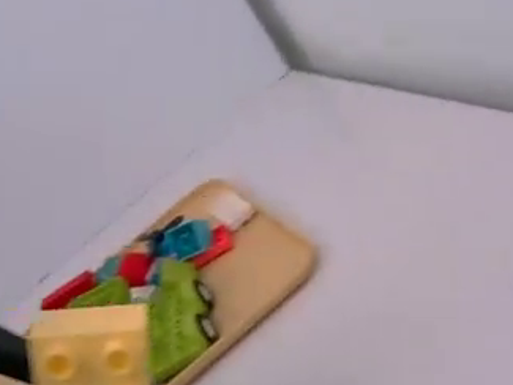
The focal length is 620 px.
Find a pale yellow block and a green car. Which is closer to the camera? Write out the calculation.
Pale yellow block: pixel (87, 352), depth: about 17.6 cm
Green car: pixel (182, 332), depth: about 48.5 cm
Compare the depths: 17.6 < 48.5
Closer to the camera: pale yellow block
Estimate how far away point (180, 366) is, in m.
0.473
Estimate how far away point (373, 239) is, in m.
0.490
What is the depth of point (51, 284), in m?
0.750
